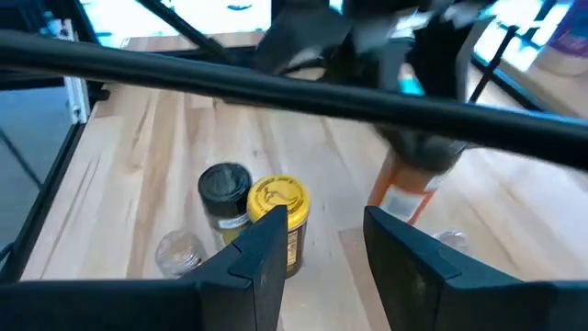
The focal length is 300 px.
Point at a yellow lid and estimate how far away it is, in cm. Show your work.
Location: (278, 189)
Endpoints: (249, 193), (308, 207)
Size in pixels = √((308 − 249)² + (207 − 193)²) = 61 px
Actual size ≈ 4.7 cm
Distance = focal length × actual size ÷ size in pixels = 300 × 4.7 ÷ 61 = 23.1 cm
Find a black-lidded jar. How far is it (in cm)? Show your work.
Location: (225, 179)
Endpoints: (206, 209), (247, 194)
Size in pixels = √((247 − 206)² + (209 − 194)²) = 44 px
Actual size ≈ 3.7 cm
Distance = focal length × actual size ÷ size in pixels = 300 × 3.7 ÷ 44 = 25.2 cm
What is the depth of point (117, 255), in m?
0.306
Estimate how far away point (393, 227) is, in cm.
8.5
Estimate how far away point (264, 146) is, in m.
0.429
